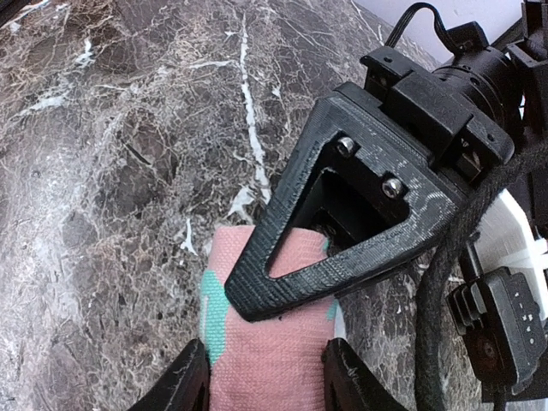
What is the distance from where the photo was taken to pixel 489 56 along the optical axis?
4.70 inches

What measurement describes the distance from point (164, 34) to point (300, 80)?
0.370 feet

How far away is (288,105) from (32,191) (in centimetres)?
17.0

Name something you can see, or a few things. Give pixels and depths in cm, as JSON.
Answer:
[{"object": "pink sock", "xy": [265, 360], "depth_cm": 8.1}]

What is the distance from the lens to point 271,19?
253 mm

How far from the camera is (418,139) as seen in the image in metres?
0.091

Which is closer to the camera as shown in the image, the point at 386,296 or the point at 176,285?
the point at 176,285

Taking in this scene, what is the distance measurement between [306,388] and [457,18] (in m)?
0.714

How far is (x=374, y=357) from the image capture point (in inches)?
5.76

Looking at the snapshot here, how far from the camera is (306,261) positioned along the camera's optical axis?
0.096 metres

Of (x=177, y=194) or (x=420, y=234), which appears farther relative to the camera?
(x=177, y=194)

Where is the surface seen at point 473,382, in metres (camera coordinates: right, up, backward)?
(0.175, -0.149, -0.174)

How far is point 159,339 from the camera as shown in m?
0.107

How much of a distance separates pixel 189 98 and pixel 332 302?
139mm

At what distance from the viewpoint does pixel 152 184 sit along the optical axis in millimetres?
134

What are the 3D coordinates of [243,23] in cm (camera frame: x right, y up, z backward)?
(-2.0, 16.4, -22.9)

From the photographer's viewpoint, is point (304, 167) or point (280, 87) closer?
point (304, 167)

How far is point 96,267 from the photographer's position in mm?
108
